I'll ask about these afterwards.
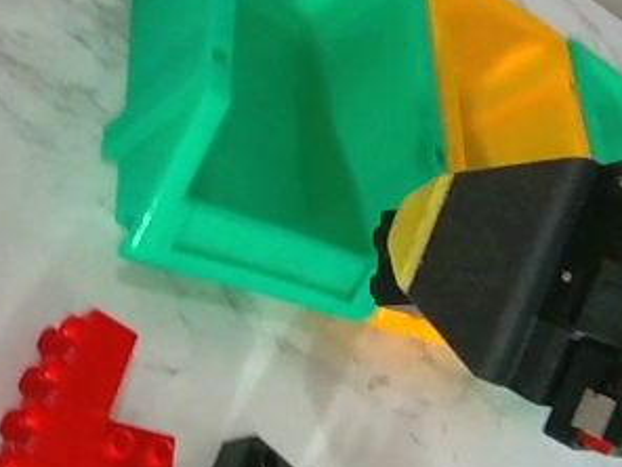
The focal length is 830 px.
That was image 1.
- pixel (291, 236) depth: 31.9 cm
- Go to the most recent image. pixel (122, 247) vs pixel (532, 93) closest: pixel (122, 247)
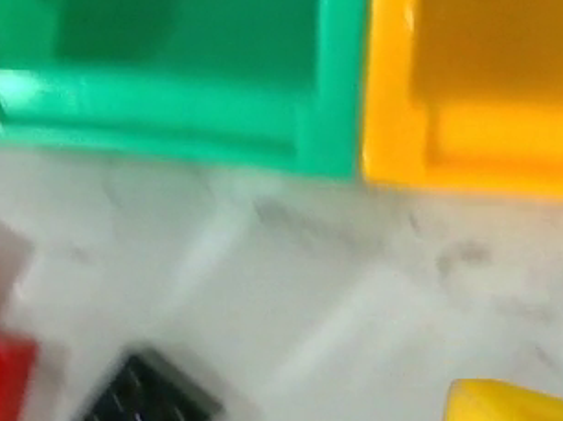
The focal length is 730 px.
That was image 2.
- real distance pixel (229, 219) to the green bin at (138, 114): 4.9 cm
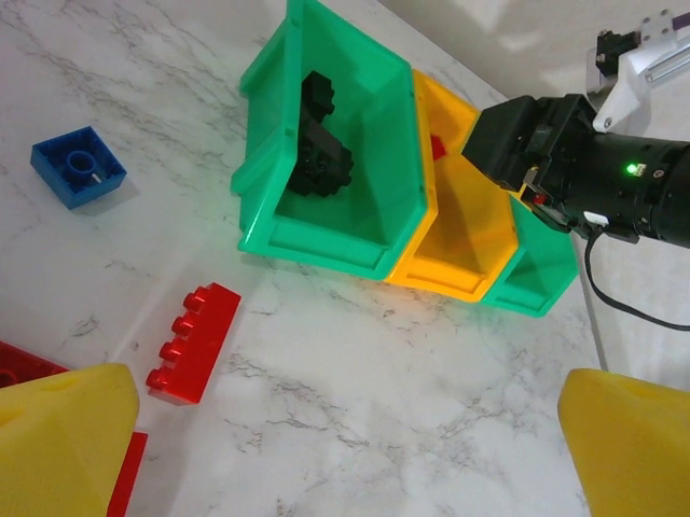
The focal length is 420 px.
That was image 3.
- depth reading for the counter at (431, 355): 37.9 cm
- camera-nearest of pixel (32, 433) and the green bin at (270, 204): pixel (32, 433)
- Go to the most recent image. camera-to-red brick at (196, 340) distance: 22.3 cm
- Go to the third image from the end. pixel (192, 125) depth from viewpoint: 27.6 cm
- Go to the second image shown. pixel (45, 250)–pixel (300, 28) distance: 11.0 cm
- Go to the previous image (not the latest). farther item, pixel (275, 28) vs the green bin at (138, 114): pixel (275, 28)
